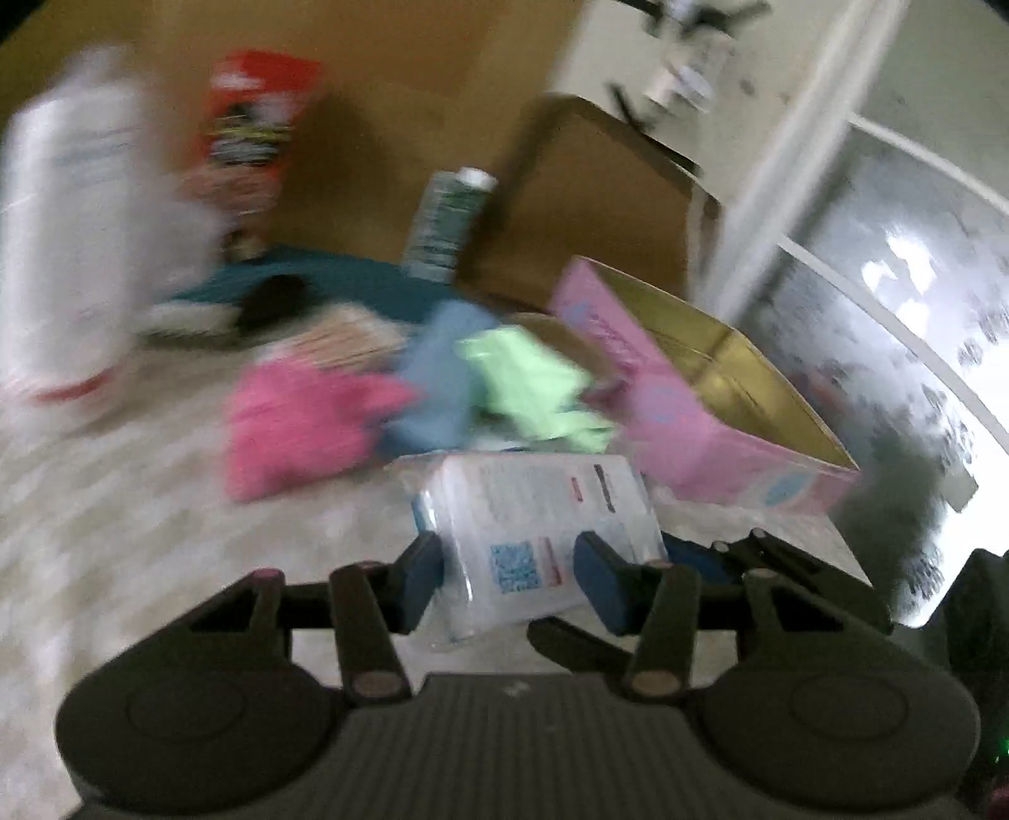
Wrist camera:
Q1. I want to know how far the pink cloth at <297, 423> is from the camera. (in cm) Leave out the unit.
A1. 17.6

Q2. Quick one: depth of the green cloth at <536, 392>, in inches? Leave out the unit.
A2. 10.9

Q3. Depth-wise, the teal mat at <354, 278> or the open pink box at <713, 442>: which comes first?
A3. open pink box

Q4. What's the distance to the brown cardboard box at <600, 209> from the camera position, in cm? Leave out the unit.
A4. 52.6

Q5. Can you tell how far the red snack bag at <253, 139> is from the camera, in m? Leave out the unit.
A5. 0.261

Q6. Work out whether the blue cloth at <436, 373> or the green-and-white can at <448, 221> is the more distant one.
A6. green-and-white can

